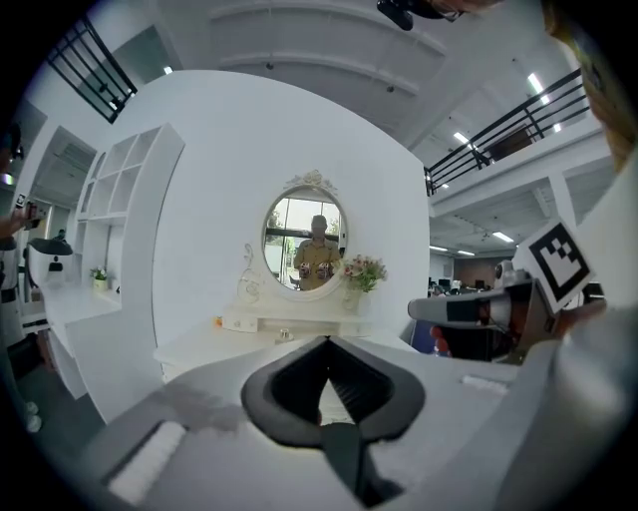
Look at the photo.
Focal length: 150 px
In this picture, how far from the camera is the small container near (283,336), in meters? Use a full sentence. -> In camera coordinates, the small container near (283,336) has a depth of 0.468m.
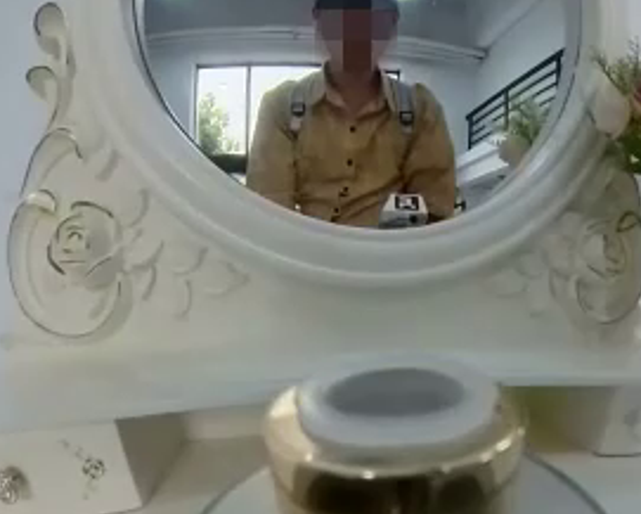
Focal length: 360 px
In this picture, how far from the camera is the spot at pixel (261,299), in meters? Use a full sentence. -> In camera coordinates, the spot at pixel (261,299) has a depth of 0.317m.
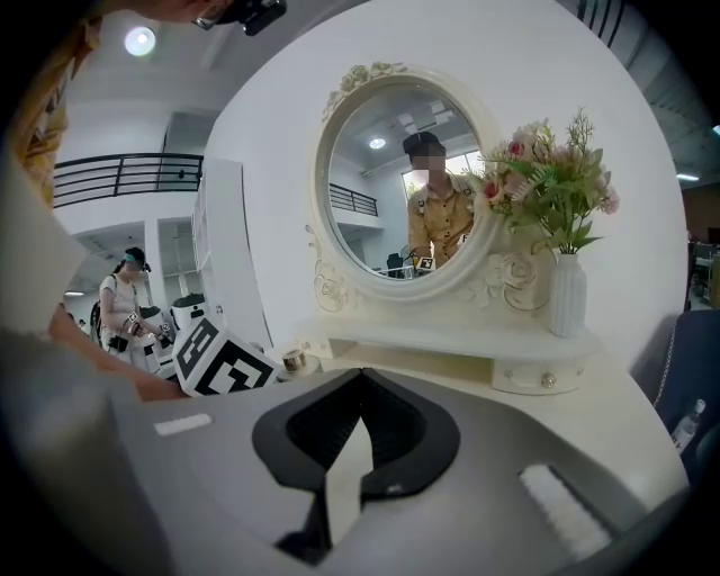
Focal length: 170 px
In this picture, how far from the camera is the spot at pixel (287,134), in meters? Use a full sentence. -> In camera coordinates, the spot at pixel (287,134) has a depth of 0.555m.
